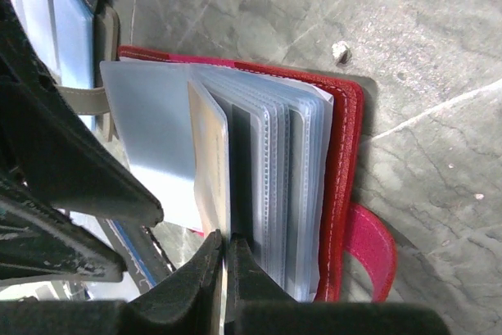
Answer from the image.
Prompt: Relative to my gripper, is the red card holder at (355, 233) on the left or the right?
Response: My answer: right.

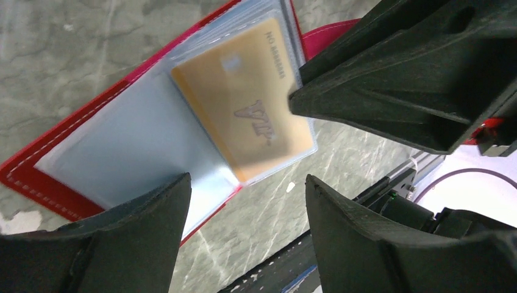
Prompt: Relative to my gripper, is the red card holder at (22, 177) on the left or the right?
Response: My answer: left.

